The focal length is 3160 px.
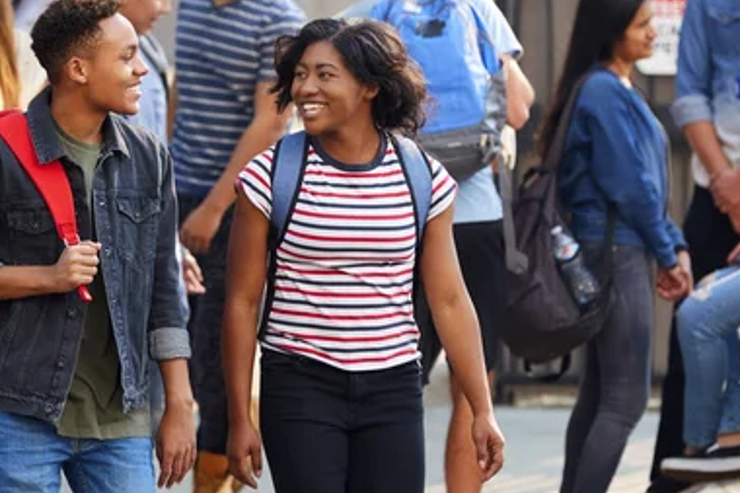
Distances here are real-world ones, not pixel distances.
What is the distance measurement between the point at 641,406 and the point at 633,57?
1.10 metres

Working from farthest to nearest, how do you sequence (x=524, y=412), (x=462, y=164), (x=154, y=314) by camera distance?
(x=524, y=412) → (x=462, y=164) → (x=154, y=314)

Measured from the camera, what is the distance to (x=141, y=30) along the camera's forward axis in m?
10.2

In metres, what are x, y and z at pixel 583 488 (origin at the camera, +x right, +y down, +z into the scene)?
(0.66, 0.75, 9.83)

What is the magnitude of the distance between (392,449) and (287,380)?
295mm

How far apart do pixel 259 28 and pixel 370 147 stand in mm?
3014

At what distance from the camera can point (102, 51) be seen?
6.89m

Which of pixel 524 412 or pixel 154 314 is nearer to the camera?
pixel 154 314

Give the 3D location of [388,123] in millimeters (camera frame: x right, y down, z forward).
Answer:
(43, -286, 7370)

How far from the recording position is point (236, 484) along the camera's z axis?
11.0 metres

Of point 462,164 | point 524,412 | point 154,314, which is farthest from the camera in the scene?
point 524,412

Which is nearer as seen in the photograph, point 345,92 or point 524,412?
point 345,92

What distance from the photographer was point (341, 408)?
7.15 m

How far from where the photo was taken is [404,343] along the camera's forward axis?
23.8 ft

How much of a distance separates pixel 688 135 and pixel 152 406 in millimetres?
3315

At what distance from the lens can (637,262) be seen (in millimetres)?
9854

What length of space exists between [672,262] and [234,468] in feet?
9.51

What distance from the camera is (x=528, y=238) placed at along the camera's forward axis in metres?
9.72

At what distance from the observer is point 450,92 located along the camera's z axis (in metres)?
9.10

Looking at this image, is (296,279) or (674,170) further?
(674,170)

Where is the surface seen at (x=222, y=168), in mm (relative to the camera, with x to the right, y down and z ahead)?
(-484, -257, 10413)

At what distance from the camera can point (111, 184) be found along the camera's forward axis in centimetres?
692

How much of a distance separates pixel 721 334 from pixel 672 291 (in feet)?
0.74
